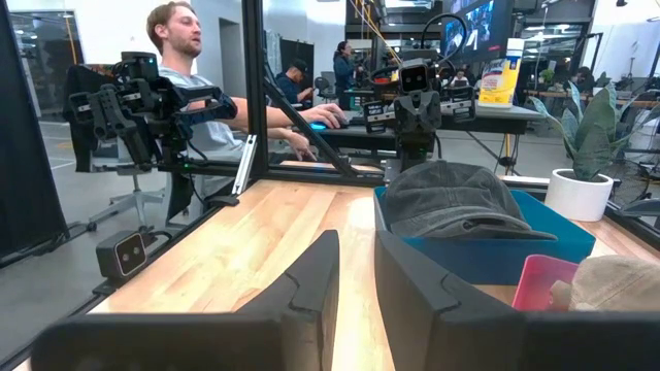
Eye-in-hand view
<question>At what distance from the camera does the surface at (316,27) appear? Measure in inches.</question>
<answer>180 in.</answer>
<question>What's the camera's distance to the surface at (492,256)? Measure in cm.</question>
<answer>Maybe 40 cm.</answer>
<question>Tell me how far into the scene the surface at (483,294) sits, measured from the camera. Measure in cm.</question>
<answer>Maybe 7 cm.</answer>
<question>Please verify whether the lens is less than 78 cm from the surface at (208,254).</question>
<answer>Yes.</answer>
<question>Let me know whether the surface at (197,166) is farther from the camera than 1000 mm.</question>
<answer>No.</answer>
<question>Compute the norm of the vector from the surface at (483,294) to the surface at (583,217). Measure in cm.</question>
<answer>Best guess: 70 cm.</answer>
